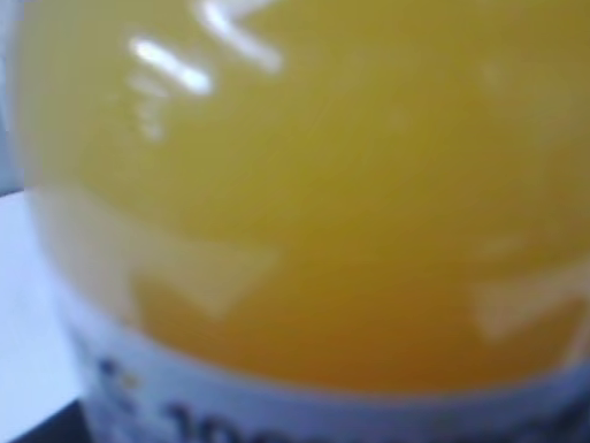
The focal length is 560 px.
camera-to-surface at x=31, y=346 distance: 0.223 m
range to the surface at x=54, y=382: 0.209 m
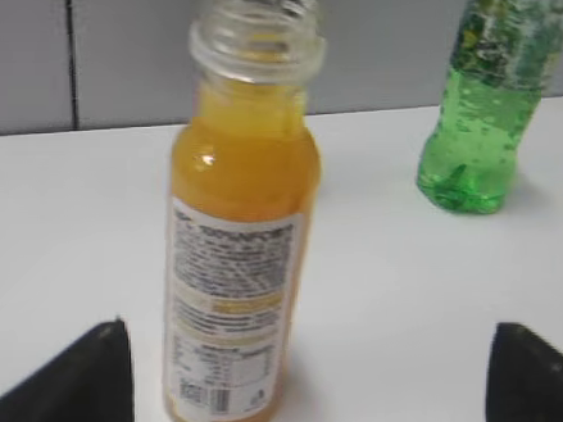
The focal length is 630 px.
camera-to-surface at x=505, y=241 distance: 0.413 m
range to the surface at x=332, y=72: 0.509 m
